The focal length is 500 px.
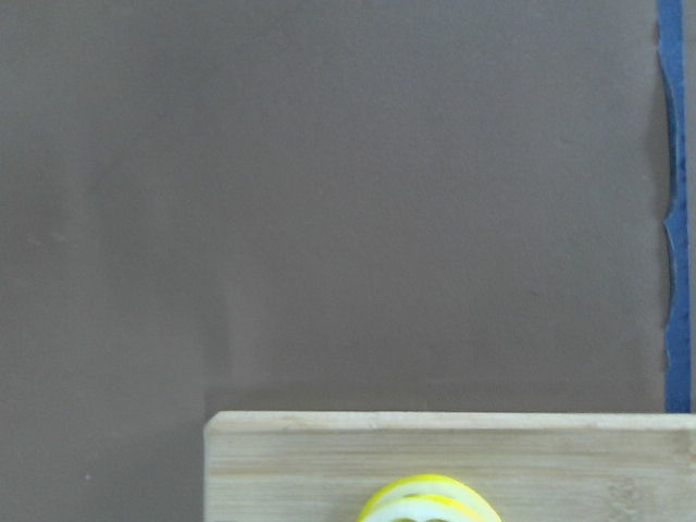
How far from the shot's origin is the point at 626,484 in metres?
0.185

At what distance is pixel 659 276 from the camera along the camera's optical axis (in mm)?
201

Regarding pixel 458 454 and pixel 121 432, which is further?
pixel 121 432

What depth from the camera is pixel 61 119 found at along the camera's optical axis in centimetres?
21.4

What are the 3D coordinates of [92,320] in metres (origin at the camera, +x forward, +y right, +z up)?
(0.213, -0.109, -0.026)

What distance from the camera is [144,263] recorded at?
212 millimetres

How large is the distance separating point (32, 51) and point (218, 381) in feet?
0.532

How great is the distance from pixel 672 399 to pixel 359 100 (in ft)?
0.572

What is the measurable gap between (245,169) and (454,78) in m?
0.094

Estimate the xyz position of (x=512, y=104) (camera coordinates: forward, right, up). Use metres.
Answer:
(0.204, 0.066, 0.063)

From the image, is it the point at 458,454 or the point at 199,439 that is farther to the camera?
the point at 199,439

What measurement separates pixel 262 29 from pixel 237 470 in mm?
178

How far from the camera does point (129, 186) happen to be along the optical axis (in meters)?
0.213

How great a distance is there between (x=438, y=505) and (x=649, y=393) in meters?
0.098

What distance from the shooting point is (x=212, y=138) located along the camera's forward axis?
21.1cm

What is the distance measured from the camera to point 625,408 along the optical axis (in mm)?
201

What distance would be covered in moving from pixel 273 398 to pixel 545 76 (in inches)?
6.78

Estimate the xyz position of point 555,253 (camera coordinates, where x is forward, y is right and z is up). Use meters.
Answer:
(0.203, 0.083, 0.002)

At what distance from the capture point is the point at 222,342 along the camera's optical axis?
0.210 m

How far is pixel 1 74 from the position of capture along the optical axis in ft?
0.707

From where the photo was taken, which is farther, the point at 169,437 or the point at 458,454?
the point at 169,437
